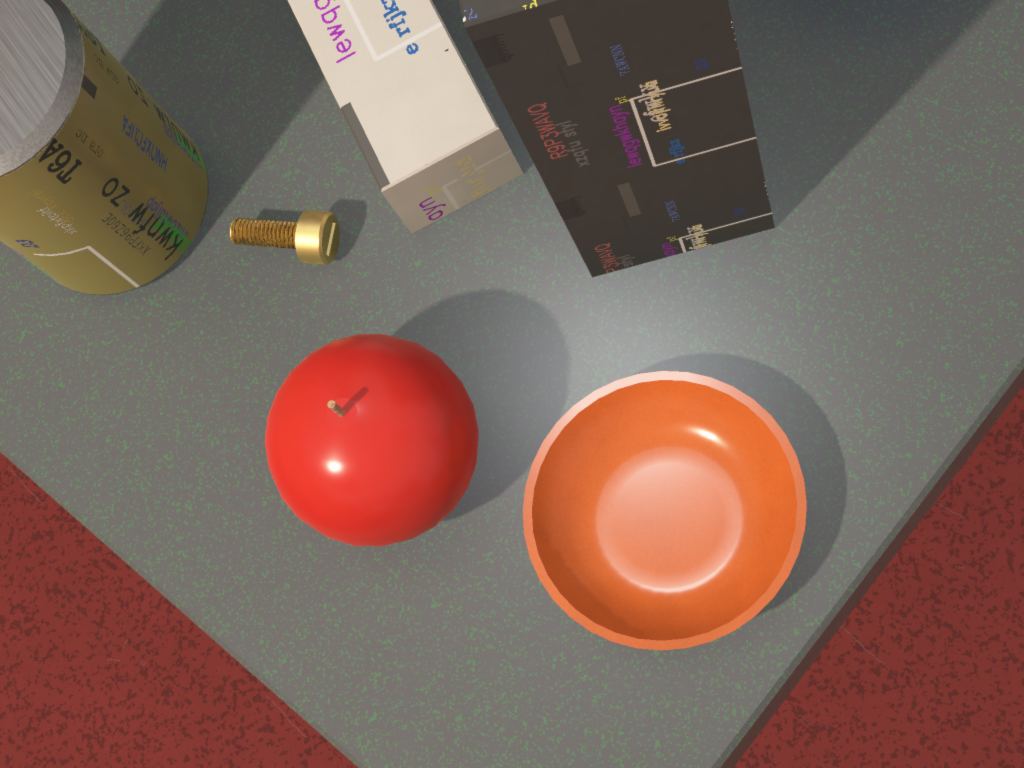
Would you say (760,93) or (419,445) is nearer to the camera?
(419,445)

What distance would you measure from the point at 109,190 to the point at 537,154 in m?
0.160

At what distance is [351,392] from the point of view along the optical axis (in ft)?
1.735

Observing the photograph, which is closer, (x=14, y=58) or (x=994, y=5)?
(x=14, y=58)

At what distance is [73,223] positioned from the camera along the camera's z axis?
1.871ft

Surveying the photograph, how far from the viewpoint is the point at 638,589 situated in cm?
55.1

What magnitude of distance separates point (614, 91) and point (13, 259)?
0.927 feet

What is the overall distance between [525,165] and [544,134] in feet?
0.411

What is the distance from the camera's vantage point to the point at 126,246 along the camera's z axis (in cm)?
59.7

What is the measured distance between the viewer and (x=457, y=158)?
57.8cm

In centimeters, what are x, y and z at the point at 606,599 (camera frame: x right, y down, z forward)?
(3.1, 7.0, 54.8)

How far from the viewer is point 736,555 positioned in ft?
1.795

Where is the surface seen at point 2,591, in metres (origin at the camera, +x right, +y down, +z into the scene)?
(-0.388, 0.158, 1.293)

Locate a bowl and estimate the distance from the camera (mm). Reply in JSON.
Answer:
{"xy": [664, 510], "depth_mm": 557}

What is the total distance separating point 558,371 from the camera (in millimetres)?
584

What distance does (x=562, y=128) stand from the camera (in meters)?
0.483

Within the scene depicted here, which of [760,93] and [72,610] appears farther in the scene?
[72,610]

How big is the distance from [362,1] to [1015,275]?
24.3 centimetres
